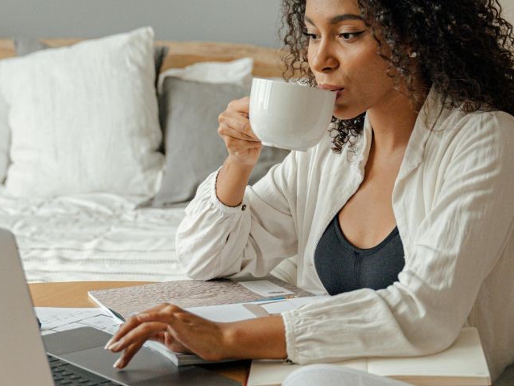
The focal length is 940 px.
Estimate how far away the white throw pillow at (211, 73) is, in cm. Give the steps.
Edge pixels: (158, 78), (252, 72)
Physical span ≈ 29.7 cm
Apparent span = √((252 - 158)² + (78 - 72)²) = 94 px
Depth = focal length × physical span / apparent span = 940 × 29.7 / 94 = 297.0 cm
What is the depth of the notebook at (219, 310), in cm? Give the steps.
Edge pixels: (94, 303), (318, 297)
Physical span ≈ 29.2 cm
Apparent span = √((318 - 94)² + (303 - 297)²) = 224 px
Depth = focal length × physical span / apparent span = 940 × 29.2 / 224 = 122.5 cm
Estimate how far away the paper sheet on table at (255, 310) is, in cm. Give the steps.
Edge pixels: (189, 312), (325, 299)
Physical span ≈ 16.4 cm
Apparent span = √((325 - 189)² + (312 - 299)²) = 137 px
Depth = focal length × physical span / apparent span = 940 × 16.4 / 137 = 112.5 cm
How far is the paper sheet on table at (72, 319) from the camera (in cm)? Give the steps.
Edge pixels: (38, 320), (116, 320)
Physical span ≈ 10.1 cm
Apparent span = 116 - 38 = 78 px
Depth = focal length × physical span / apparent span = 940 × 10.1 / 78 = 121.7 cm
